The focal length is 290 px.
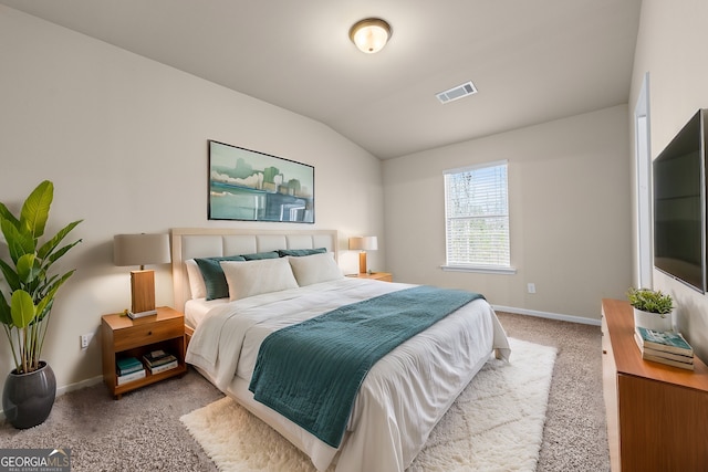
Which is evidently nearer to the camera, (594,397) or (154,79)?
(594,397)

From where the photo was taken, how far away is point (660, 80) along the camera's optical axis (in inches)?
70.4

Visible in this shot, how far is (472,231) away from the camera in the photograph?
4.51 meters

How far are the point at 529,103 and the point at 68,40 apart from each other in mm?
4443

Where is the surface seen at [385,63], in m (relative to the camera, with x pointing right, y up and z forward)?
(0.31, 1.70, 2.90)

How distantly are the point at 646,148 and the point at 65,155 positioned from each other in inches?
186

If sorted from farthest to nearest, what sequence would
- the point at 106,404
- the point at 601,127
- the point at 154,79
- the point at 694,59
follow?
the point at 601,127, the point at 154,79, the point at 106,404, the point at 694,59

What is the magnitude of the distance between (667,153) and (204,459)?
2.89 meters

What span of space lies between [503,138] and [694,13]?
303cm

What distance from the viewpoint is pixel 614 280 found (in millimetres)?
3445

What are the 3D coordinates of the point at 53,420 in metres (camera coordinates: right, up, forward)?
(-1.96, -1.20, 1.92)

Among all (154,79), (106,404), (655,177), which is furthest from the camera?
(154,79)

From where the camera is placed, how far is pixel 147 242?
2.31m

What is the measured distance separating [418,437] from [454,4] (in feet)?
9.46

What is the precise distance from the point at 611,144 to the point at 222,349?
4.52m

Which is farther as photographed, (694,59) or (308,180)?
(308,180)

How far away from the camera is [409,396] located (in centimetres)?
146

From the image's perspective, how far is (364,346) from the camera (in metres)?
1.50

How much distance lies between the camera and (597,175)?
11.5 ft

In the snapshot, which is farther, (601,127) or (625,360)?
(601,127)

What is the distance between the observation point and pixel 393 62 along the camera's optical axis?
2.88 m

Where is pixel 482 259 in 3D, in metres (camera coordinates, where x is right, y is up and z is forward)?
(1.94, -0.35, 4.43)

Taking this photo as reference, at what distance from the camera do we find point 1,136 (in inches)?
79.9
